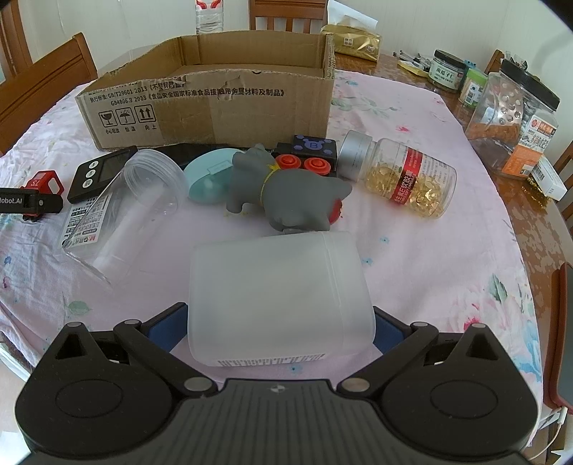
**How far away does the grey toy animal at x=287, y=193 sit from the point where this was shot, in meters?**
0.153 m.

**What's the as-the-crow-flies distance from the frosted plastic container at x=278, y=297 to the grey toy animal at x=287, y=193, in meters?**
0.068 m.

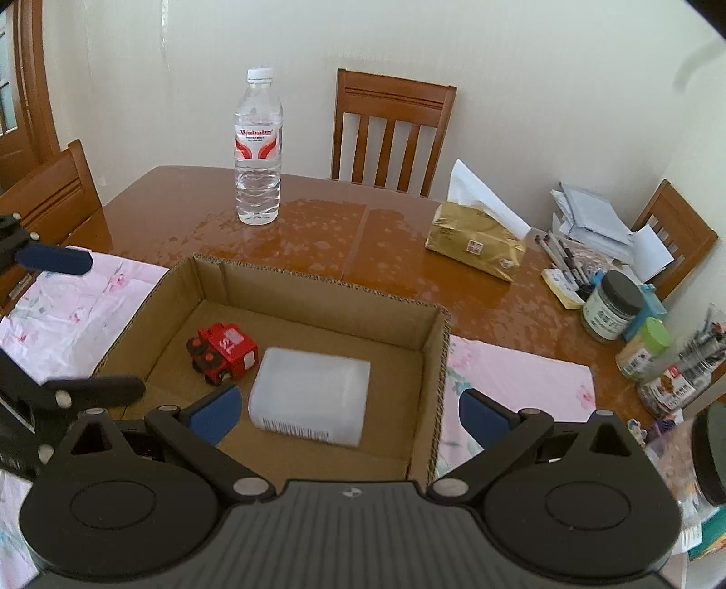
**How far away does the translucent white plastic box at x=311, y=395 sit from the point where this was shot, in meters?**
0.234 m.

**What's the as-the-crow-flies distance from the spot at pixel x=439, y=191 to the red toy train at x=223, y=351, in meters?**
1.124 m.

